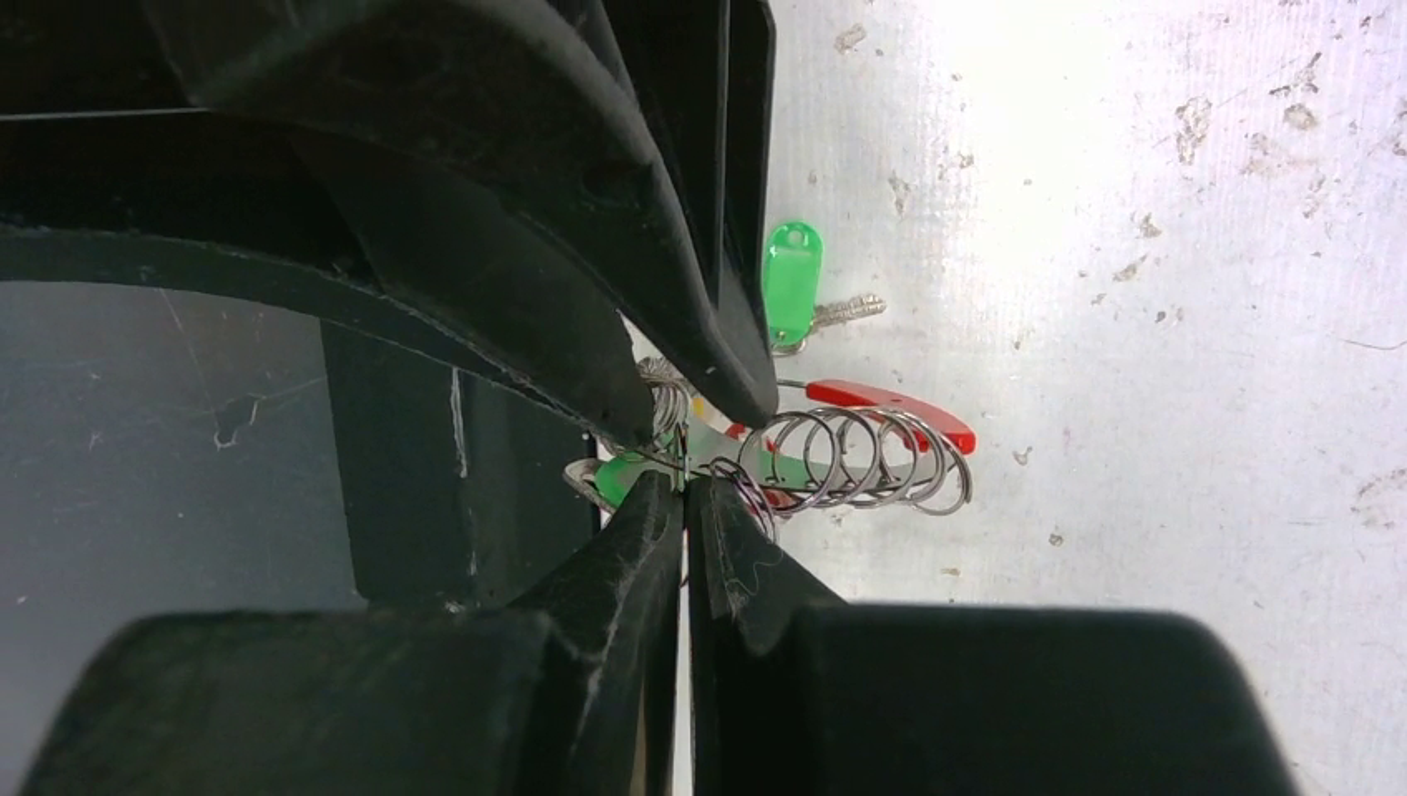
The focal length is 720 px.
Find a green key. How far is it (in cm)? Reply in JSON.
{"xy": [793, 244], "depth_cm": 28.5}
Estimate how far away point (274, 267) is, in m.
0.086
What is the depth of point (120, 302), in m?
0.369
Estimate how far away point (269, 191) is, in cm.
8.1
